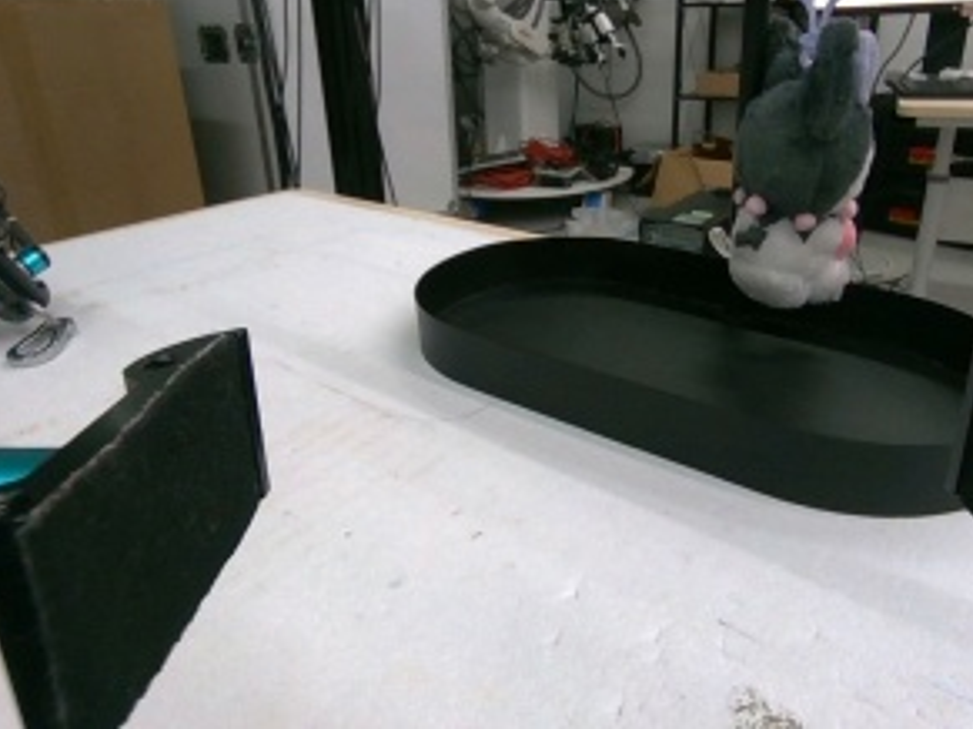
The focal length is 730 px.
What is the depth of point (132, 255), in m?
0.562
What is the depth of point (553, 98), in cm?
338.5
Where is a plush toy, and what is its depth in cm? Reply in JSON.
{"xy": [807, 125], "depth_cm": 30.4}
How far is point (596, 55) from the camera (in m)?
3.098
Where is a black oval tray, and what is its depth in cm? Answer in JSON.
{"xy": [800, 402], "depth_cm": 32.2}
